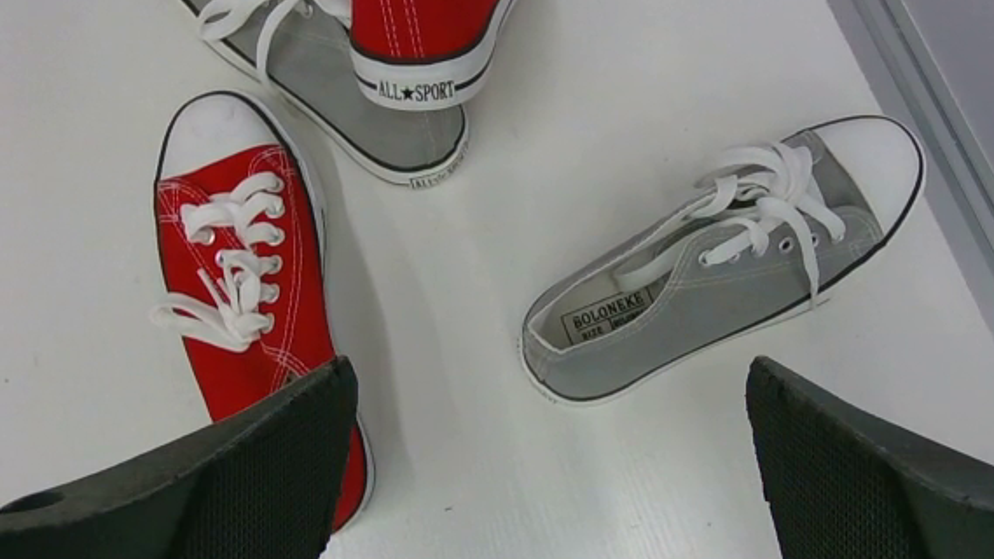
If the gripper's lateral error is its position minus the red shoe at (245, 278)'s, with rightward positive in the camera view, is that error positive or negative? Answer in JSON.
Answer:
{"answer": "positive"}
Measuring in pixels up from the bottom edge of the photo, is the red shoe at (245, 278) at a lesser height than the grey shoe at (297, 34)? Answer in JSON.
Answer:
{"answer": "yes"}
